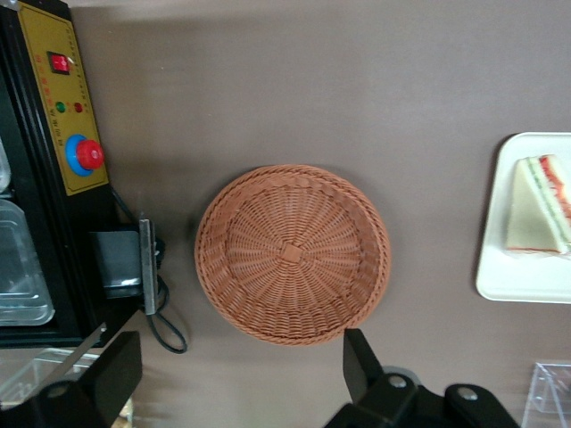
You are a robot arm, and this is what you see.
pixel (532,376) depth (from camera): 60.6 cm.
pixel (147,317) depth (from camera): 62.3 cm.
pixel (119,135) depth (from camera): 54.1 cm.
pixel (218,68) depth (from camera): 50.1 cm.
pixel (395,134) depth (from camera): 50.8 cm.
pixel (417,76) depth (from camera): 48.3 cm.
